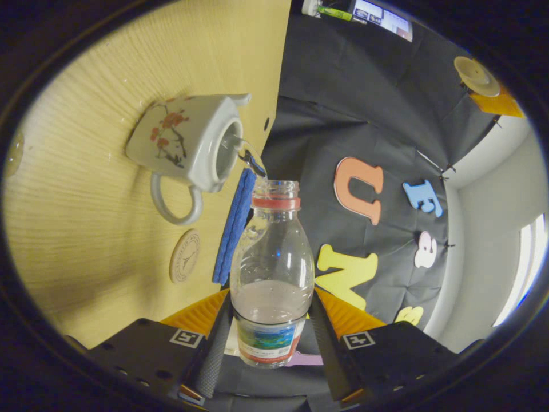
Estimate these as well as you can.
The picture puts the open white teapot at pixel (186,143) at a depth of 6.5 cm.
Seen from the camera, the spot at pixel (390,134) lies at a depth of 94.4 cm.
A straight line from the open white teapot at pixel (186,143) to the spot at pixel (339,179) would be 82.2 cm long.
Looking at the spot at pixel (296,331) and the spot at pixel (339,179), the one further back is the spot at pixel (339,179).
The nearer to the camera, of the spot at pixel (415,123) and the spot at pixel (197,100), is the spot at pixel (197,100).
Seen from the camera, the spot at pixel (165,125) lies at a depth of 6.6 cm.
